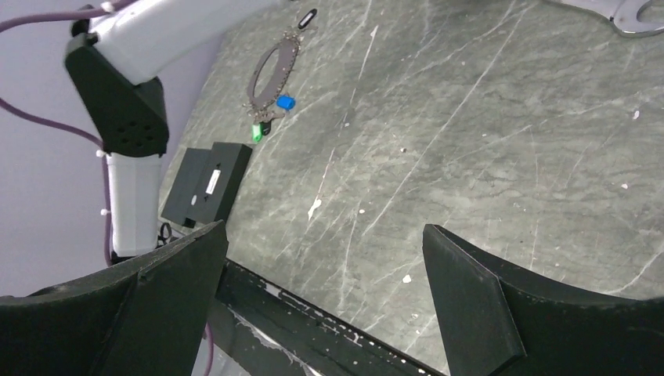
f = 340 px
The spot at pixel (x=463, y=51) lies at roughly 431 millimeters from the camera.
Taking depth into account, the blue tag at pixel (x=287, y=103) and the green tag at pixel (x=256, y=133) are 86 millimeters apart.
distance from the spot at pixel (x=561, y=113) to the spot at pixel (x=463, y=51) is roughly 149 millimeters
